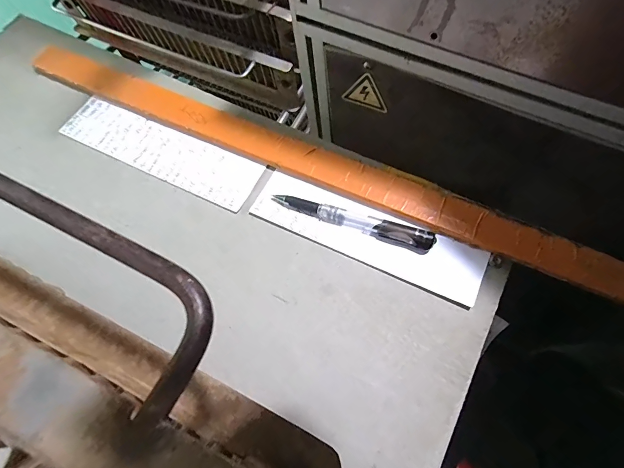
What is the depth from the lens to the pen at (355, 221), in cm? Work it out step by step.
Opposite edges: (271, 198), (433, 245)
True size across the view ≈ 14.8 cm
Size in pixels = √((433 − 271)² + (245 − 198)²) = 169 px
Focal length ≈ 350 px
Distance = focal length × true size / size in pixels = 350 × 14.8 / 169 = 30.7 cm
